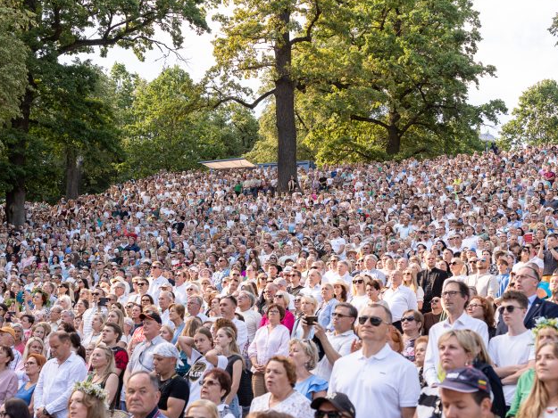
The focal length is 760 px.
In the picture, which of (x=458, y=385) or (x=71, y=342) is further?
(x=71, y=342)

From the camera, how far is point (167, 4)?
29584mm

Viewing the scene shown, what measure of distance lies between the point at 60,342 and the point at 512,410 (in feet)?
13.8

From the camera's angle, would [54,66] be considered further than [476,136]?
No

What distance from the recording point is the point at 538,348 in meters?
4.15

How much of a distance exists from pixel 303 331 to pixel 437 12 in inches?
1425

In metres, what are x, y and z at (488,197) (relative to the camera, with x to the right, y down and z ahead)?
(5.60, -0.30, 20.64)

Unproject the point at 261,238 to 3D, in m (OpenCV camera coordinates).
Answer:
(-0.47, 0.77, 19.84)

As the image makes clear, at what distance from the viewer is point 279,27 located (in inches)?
1114

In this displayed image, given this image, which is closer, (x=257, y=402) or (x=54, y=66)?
(x=257, y=402)

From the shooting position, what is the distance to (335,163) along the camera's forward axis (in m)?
41.0

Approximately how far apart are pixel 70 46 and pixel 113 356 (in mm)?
25842

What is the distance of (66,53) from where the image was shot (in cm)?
3065

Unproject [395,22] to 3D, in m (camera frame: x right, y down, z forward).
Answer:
(6.09, -9.73, 40.35)

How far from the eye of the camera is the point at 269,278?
1211 cm

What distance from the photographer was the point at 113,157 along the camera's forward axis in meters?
39.3

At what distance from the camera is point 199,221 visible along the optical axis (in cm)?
2527

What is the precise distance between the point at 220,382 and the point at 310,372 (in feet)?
2.96

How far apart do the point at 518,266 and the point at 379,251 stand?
27.7 feet

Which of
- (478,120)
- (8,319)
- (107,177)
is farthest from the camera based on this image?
(107,177)

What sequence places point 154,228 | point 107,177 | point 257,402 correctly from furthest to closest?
point 107,177 > point 154,228 > point 257,402

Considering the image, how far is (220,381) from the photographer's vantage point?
5.45 meters

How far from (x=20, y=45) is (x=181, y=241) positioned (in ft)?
29.8
